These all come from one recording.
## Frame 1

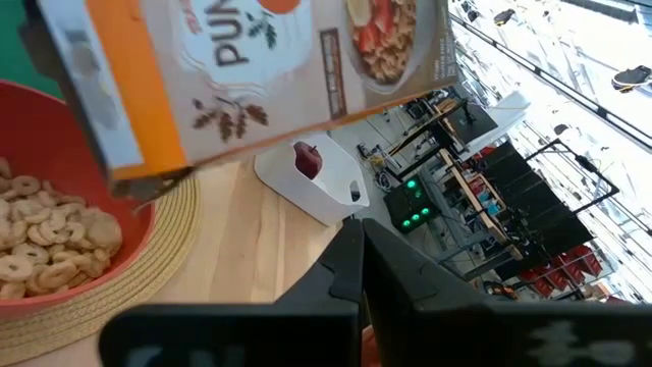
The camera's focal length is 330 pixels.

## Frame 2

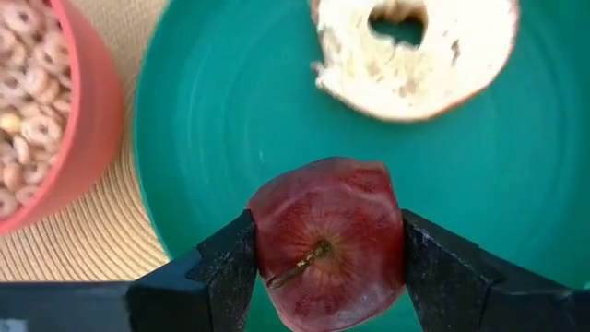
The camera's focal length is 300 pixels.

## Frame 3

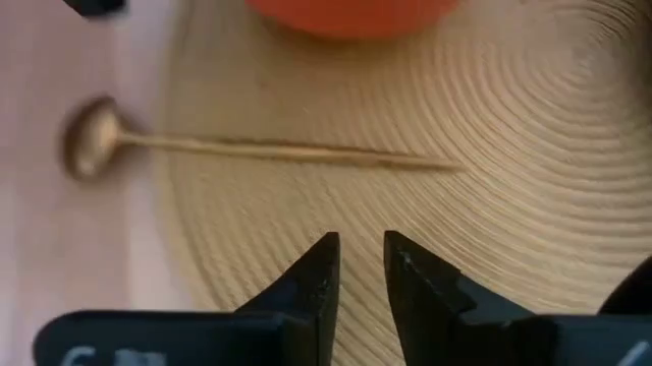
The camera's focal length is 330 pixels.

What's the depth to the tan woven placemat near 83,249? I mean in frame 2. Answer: About 0.21 m from the camera.
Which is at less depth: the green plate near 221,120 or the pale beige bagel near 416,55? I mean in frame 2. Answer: I'd say the pale beige bagel.
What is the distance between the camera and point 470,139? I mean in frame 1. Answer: Point 470,139 sits about 3.53 m away.
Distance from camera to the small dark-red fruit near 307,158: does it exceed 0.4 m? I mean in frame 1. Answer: Yep.
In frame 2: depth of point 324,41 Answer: Looks like 0.17 m.
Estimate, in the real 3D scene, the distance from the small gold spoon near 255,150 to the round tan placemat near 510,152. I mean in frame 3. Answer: About 0.11 m apart.
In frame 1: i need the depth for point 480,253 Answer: Roughly 3.14 m.
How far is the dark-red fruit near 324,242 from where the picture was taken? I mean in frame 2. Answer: Depth: 0.09 m.
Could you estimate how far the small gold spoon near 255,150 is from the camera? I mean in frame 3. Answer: Maybe 0.15 m.
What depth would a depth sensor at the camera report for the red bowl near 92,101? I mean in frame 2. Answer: Somewhere near 0.15 m.
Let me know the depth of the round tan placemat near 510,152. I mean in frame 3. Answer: Approximately 0.14 m.
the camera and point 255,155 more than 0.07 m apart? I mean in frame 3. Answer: Yep.
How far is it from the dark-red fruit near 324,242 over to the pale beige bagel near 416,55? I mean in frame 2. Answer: 0.13 m or so.
